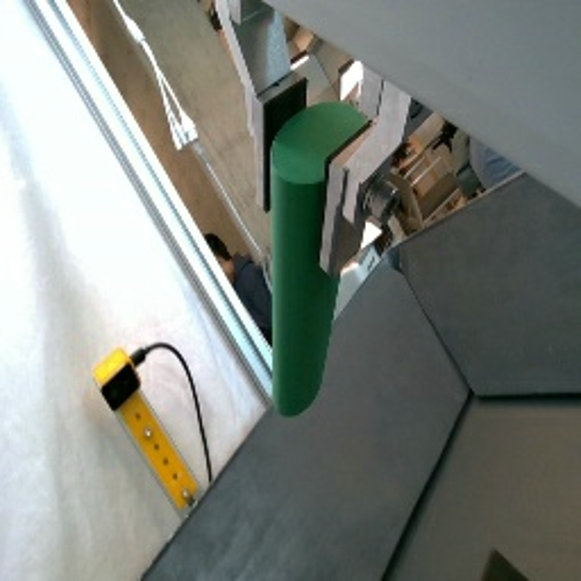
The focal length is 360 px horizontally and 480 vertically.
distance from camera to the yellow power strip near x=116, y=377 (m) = 0.439
